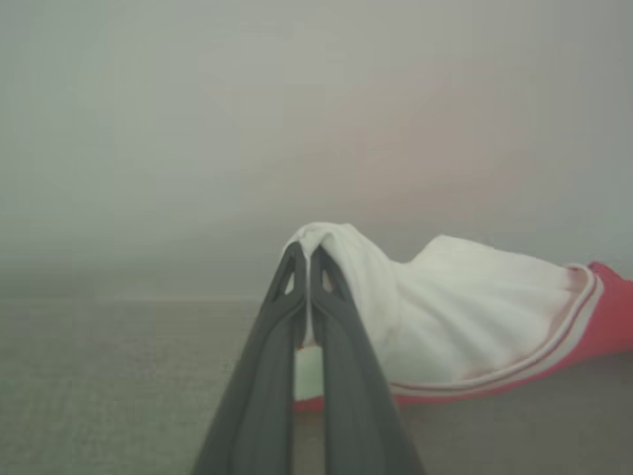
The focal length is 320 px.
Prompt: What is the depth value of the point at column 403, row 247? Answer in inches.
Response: roughly 17.3 inches

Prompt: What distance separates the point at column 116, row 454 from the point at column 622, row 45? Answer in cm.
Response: roughly 52.3 centimetres

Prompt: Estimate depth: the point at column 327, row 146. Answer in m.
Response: roughly 0.352 metres

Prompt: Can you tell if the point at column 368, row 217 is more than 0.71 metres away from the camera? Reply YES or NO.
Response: NO

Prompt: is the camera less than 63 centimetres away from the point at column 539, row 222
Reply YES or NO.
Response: YES

